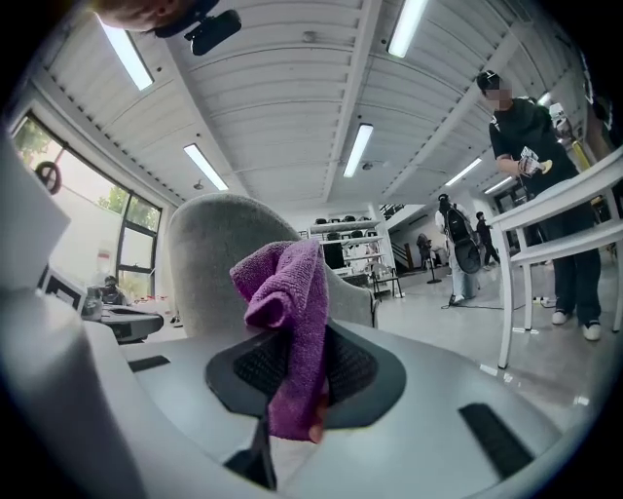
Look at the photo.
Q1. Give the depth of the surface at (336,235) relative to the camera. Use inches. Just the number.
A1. 139.0

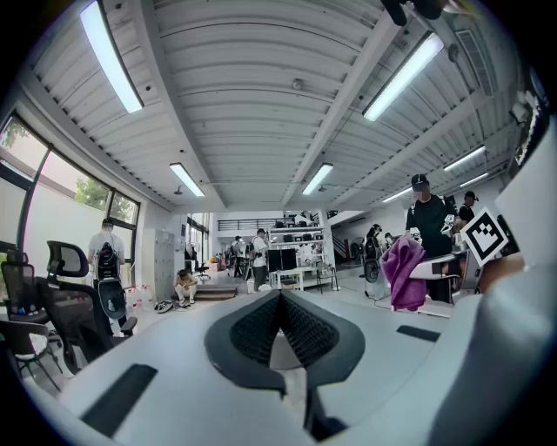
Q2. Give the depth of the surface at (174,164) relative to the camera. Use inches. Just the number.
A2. 64.0

